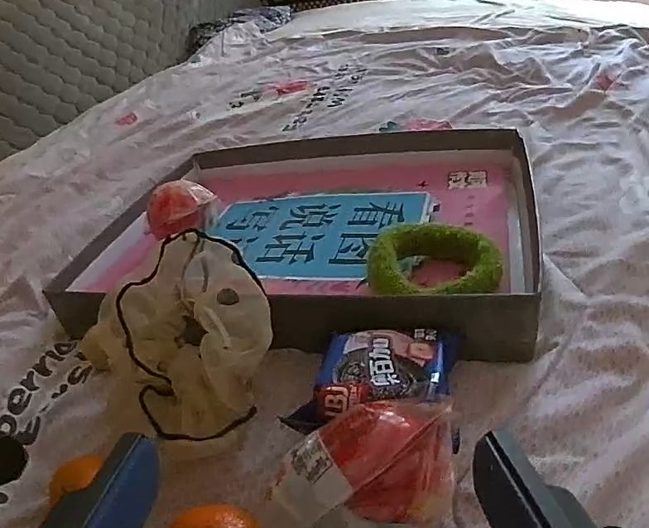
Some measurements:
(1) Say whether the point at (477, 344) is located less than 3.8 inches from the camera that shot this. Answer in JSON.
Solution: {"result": false}
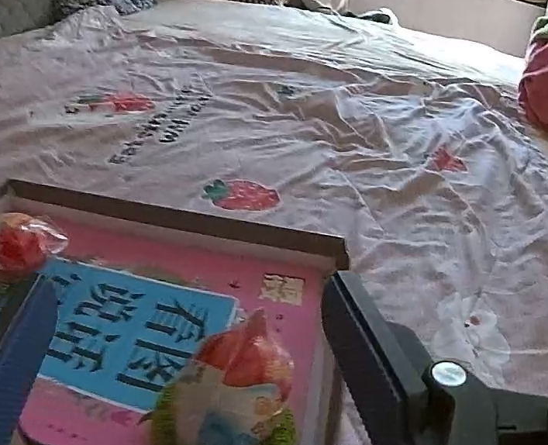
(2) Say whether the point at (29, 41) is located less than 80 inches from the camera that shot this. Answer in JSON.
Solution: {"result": true}
